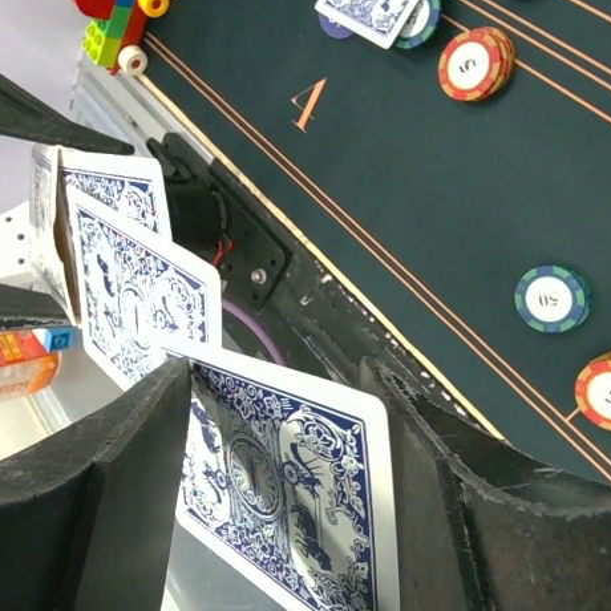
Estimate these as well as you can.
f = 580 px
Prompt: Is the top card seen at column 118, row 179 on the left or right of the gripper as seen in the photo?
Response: For the top card seen at column 118, row 179, it's left.

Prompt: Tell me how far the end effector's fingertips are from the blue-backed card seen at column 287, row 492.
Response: 2.4 cm, roughly.

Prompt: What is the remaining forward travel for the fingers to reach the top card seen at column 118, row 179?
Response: 5.3 cm or so.

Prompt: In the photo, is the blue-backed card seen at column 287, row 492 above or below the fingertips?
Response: The blue-backed card seen at column 287, row 492 appears below the fingertips in the photo.

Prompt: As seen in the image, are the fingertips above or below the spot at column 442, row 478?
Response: In the image, the fingertips are above the spot at column 442, row 478.

